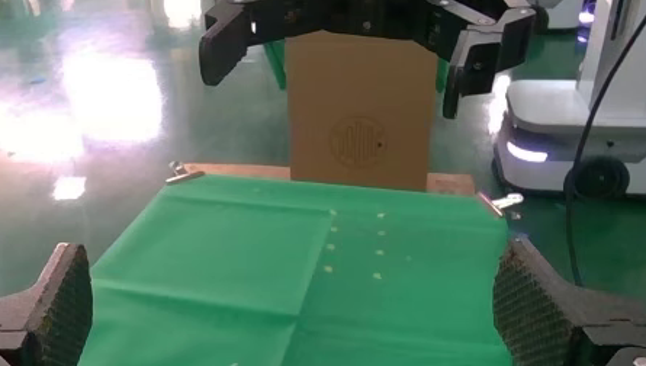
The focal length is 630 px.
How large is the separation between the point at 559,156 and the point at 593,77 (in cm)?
28.2

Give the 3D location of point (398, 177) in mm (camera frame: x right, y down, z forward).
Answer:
(211, -11, 1860)

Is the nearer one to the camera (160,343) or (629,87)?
(160,343)

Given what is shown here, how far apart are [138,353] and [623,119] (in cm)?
195.6

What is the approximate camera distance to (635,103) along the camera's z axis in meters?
2.22

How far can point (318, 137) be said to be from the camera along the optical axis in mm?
1808

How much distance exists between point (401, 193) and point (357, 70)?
2.141 ft

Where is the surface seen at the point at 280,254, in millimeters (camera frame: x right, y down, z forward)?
(-65, 109, 947)

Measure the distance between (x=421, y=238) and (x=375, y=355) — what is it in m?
0.28

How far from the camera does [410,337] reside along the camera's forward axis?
808mm

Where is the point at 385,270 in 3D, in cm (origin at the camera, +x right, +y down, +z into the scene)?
(8.8, 12.9, 92.9)

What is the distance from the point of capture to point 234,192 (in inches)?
43.29

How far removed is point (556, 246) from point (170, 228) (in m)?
1.51

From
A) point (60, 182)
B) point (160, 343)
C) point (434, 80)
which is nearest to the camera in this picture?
point (160, 343)

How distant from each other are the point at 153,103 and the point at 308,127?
1.85 m

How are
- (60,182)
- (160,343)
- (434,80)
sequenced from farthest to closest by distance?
(60,182) → (434,80) → (160,343)

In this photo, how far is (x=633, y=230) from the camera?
2.21 meters

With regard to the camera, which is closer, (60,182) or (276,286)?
(276,286)

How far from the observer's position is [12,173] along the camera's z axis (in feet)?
8.83

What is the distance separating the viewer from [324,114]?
1.77 m

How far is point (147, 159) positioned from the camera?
112.73 inches

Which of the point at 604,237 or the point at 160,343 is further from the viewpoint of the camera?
the point at 604,237

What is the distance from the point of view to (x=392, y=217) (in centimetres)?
106.5
